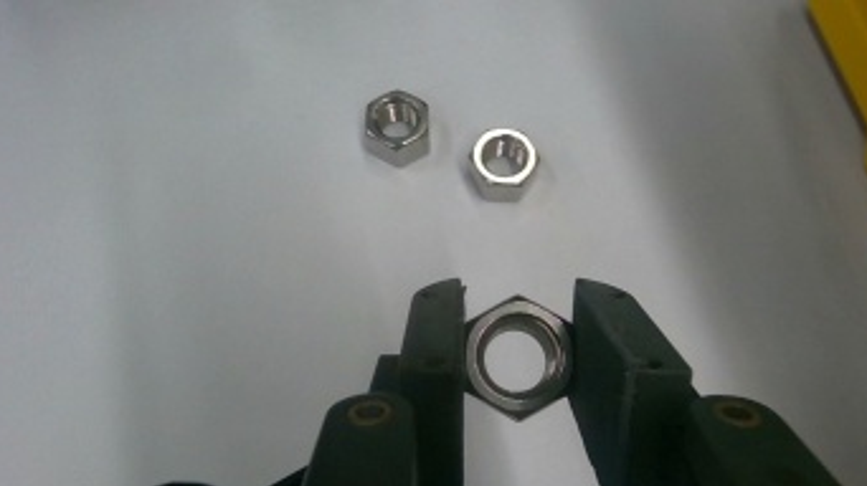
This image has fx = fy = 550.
(1) How wide is the shiny silver hexagonal steel nut at pixel (396, 115) from the gripper's point of view? In cm, please. Return JSON.
Solution: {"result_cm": 2.0}
